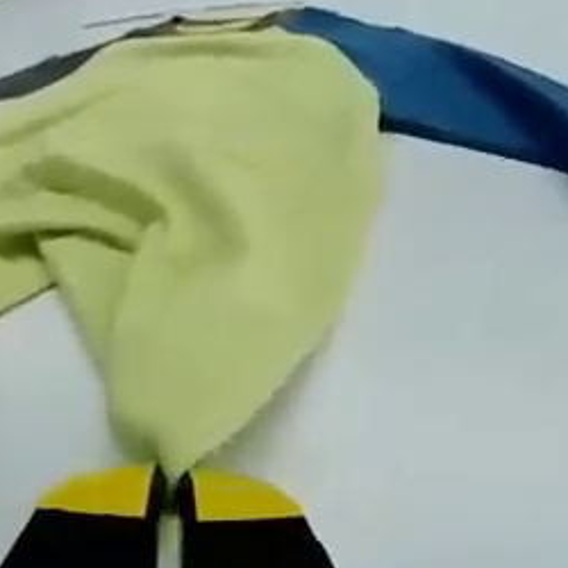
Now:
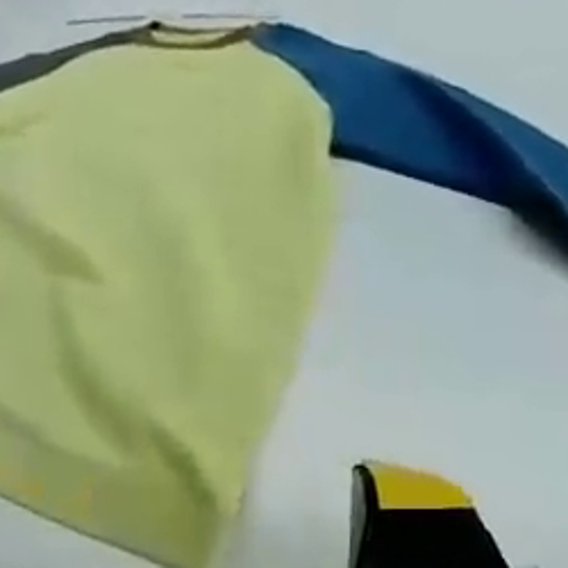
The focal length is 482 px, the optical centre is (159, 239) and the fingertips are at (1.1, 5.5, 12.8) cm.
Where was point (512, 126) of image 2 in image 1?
[561, 92]
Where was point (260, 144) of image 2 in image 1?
[307, 120]
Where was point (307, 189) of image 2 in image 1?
[359, 160]
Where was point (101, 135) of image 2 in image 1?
[140, 126]
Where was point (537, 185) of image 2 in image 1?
out of view
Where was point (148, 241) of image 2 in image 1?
[206, 217]
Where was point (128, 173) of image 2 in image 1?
[174, 161]
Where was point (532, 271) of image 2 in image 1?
out of view
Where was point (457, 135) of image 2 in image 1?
[511, 105]
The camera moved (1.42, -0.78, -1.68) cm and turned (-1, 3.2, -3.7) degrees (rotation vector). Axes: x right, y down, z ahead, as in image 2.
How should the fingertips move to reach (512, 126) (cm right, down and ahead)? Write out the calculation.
Same point in image 1: (561, 92)
Lens distortion: too large to triangulate
Depth ≈ 23.1 cm
Right of the camera ≈ 21.6 cm
Down from the camera ≈ -6.9 cm
Offset = (right, down, depth) - fingertips = (21.6, -6.9, 23.1) - (1.1, 5.5, 12.8) = (20.5, -12.4, 10.3) cm
If I closed now, would that point be between the fingertips? no
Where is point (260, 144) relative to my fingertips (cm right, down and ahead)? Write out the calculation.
Same point in image 1: (307, 120)
Lens distortion: too large to triangulate
Depth ≈ 26.8 cm
Right of the camera ≈ 5.8 cm
Down from the camera ≈ -5.4 cm
Offset = (right, down, depth) - fingertips = (5.8, -5.4, 26.8) - (1.1, 5.5, 12.8) = (4.7, -10.9, 14.0) cm
If I closed now, would that point be between the fingertips? no
